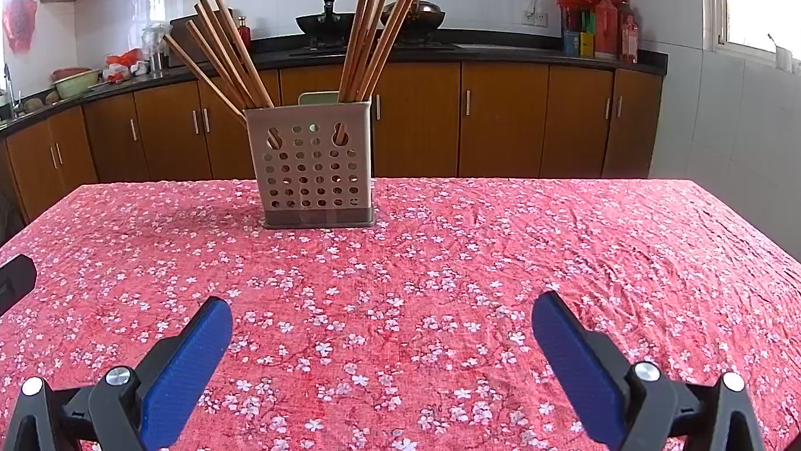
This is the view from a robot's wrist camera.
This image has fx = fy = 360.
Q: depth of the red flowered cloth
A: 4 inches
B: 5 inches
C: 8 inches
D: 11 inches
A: C
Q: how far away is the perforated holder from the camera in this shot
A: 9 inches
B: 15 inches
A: B
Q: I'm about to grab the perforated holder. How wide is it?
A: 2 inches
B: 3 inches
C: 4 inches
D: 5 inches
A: D
